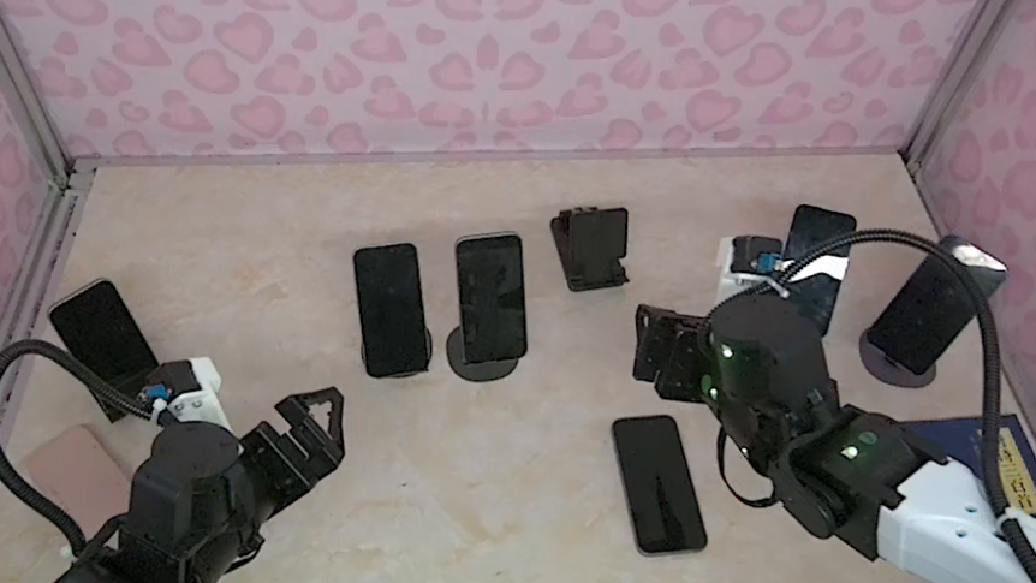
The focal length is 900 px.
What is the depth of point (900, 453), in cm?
57.7
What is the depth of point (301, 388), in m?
1.015
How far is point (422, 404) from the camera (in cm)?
99.6
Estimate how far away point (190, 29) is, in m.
1.098
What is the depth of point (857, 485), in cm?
56.2
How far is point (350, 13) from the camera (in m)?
1.088
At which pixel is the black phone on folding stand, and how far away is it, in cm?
(650, 471), 93.6 cm
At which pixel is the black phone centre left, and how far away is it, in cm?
(392, 311), 96.8 cm
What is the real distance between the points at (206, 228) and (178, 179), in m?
0.104
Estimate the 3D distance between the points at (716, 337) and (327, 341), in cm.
53.8
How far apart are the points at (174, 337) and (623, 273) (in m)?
0.537
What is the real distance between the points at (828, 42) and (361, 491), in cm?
79.2
